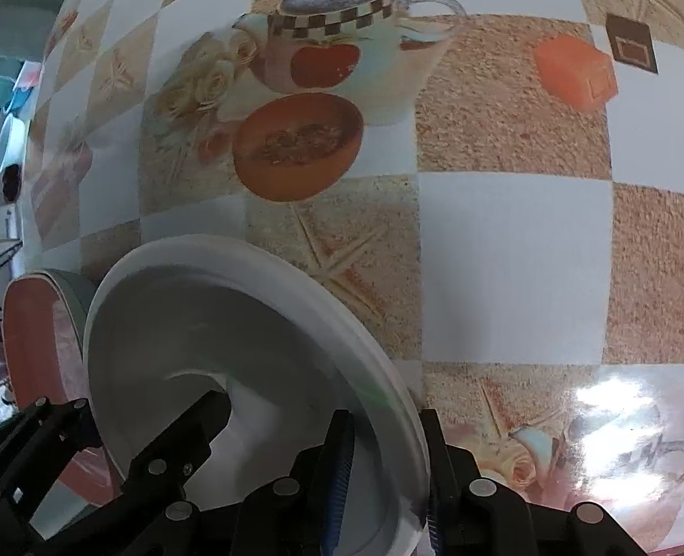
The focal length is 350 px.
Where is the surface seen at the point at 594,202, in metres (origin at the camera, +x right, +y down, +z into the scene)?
(0.079, -0.027, 0.090)

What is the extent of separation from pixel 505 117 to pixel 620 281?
0.215 feet

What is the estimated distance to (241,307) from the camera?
0.402 feet

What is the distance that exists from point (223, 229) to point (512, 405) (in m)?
0.128

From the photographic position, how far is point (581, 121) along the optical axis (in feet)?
0.286

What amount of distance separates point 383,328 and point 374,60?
3.77 inches

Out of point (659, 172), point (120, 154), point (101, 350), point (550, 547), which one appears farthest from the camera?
point (120, 154)

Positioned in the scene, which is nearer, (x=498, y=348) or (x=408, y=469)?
(x=408, y=469)

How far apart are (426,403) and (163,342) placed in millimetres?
104

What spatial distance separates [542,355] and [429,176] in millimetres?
70

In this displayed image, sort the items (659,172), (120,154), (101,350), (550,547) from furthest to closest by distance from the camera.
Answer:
1. (120,154)
2. (101,350)
3. (659,172)
4. (550,547)

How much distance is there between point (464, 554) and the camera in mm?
53

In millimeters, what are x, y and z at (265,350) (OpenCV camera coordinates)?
(-29, 26, 128)

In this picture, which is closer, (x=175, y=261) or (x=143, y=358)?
(x=175, y=261)

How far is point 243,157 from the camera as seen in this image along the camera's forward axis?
129 mm

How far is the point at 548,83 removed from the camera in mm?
89

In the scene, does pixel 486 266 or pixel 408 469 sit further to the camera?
pixel 486 266

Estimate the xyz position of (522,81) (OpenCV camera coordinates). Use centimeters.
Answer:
(5.5, -6.7, 9.2)

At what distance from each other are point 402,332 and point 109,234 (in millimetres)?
162

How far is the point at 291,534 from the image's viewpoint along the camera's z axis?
0.059 metres

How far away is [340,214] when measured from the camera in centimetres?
11.9

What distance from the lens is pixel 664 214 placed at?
8.0cm

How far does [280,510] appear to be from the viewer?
63mm
